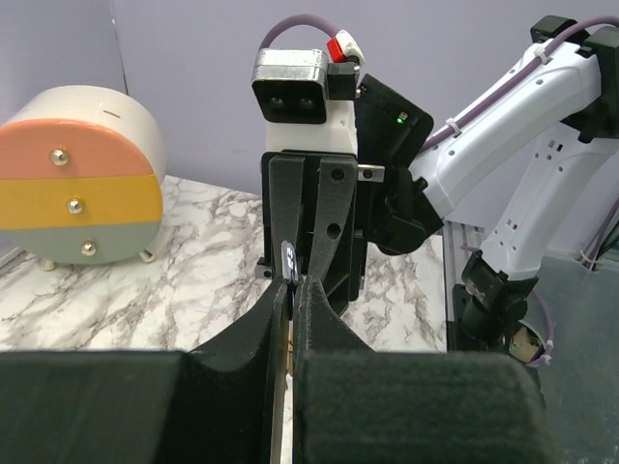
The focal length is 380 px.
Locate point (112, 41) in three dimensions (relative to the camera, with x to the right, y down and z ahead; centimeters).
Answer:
(-41.1, -40.2, 76.9)

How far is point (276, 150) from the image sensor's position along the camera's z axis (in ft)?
0.814

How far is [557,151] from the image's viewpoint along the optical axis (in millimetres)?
408

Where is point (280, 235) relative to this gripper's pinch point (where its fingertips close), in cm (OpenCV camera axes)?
(-1.2, -2.0, 7.6)

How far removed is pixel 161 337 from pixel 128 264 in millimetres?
176

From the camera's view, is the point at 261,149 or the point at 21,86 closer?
the point at 21,86

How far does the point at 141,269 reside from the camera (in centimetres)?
63.6

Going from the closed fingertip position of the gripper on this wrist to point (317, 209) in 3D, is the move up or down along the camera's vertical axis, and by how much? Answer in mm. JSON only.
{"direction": "up", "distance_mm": 35}

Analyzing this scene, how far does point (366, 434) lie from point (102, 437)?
2.1 centimetres

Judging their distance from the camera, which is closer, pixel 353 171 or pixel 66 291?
pixel 353 171

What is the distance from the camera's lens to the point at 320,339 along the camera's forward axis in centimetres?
8.4

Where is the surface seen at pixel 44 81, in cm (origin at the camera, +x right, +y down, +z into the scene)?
(-45.9, -26.5, 63.9)

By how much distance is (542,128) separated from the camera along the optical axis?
0.352 meters

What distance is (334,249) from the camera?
219 millimetres

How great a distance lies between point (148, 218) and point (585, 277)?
0.810 m

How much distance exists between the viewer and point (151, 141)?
586 mm

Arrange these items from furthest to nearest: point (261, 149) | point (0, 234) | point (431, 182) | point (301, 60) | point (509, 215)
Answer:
point (261, 149), point (0, 234), point (509, 215), point (431, 182), point (301, 60)

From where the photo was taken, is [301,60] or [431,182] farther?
[431,182]

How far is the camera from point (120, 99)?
0.600 metres

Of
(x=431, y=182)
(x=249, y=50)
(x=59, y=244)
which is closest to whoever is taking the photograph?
(x=431, y=182)

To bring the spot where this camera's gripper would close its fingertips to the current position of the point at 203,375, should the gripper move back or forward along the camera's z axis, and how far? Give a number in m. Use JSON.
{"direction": "back", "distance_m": 0.111}

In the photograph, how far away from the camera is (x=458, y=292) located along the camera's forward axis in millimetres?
655

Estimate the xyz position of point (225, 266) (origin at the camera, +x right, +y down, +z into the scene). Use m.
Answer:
(-0.153, 0.051, 0.664)

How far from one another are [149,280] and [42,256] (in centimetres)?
16.1

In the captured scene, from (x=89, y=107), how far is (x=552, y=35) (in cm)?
56.6

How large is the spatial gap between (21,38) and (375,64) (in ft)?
1.902

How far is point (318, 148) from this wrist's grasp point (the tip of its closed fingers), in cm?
12.2
